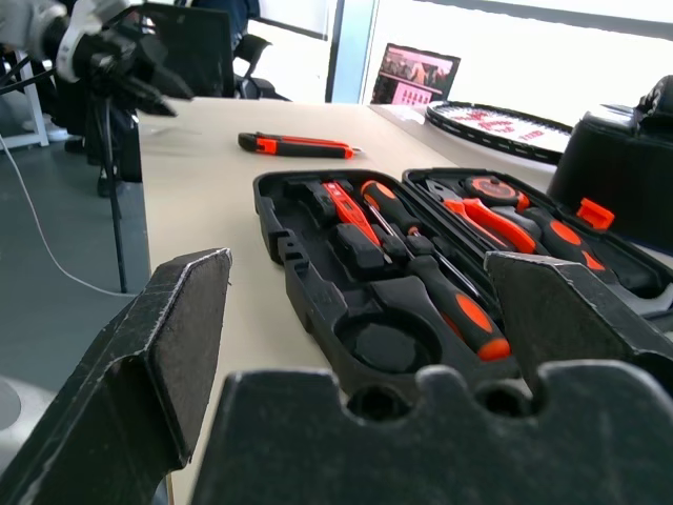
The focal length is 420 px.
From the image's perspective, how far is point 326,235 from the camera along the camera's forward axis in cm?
33.0

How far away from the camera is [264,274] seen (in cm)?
28.8

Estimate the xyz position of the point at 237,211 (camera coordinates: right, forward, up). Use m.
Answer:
(-0.079, 0.352, 0.030)

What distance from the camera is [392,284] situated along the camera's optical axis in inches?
10.25

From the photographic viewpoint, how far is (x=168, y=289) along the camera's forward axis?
0.070 m

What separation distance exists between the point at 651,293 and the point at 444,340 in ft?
0.647

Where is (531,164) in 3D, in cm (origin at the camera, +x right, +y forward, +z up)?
(27.8, 57.0, 11.3)

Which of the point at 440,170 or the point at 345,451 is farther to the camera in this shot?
the point at 440,170

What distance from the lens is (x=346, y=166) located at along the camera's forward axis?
1.575ft

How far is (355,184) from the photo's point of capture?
1.312 feet

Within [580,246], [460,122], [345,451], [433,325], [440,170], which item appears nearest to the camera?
[345,451]

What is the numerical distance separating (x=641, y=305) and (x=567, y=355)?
0.269 meters

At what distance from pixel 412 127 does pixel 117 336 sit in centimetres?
65.7

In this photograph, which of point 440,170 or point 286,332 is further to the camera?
point 440,170

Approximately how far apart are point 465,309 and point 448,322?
12 mm

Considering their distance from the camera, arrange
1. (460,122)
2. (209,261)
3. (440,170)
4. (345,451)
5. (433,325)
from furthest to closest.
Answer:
(460,122), (440,170), (433,325), (209,261), (345,451)

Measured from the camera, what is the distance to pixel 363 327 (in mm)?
235

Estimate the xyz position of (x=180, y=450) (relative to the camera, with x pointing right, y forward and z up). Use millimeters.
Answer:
(-25, 69, -34)

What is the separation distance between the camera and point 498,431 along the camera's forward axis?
0.044m

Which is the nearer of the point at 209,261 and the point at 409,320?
the point at 209,261

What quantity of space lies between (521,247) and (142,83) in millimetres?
420

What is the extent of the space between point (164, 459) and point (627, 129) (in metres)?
0.468

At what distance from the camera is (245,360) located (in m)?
0.220
